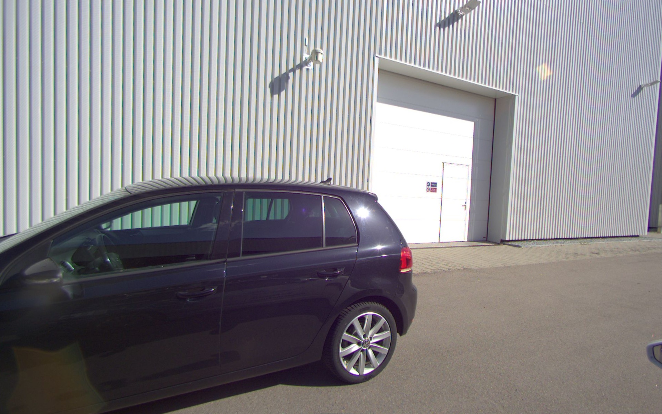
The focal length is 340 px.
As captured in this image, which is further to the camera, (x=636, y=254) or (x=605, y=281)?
(x=636, y=254)

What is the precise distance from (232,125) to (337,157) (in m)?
2.33

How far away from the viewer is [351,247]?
8.29 feet

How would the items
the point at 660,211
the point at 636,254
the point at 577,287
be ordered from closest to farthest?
the point at 577,287, the point at 636,254, the point at 660,211

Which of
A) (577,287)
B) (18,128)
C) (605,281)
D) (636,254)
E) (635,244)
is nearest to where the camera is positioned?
(18,128)

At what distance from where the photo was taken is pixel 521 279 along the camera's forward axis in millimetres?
5999

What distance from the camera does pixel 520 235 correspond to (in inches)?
427

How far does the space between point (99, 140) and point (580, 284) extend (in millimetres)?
8561

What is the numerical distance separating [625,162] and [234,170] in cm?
1568

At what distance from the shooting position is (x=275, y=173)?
6.90m

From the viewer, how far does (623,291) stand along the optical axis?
5.73 m

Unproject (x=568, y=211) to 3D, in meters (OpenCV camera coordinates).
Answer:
(8.34, 0.08, 12.04)

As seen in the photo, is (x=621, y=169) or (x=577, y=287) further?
(x=621, y=169)

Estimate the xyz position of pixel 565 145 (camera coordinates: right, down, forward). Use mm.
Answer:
(7962, -2128, 11671)

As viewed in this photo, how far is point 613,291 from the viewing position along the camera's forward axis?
18.7 ft

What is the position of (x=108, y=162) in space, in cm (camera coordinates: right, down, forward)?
(-371, -74, 560)

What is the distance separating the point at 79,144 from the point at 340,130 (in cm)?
477

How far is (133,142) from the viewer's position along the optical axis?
18.7 feet

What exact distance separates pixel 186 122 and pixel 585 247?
1128 cm

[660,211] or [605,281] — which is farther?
[660,211]

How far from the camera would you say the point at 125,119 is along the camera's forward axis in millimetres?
5636

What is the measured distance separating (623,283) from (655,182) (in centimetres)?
2097

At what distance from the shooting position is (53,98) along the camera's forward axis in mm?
5172
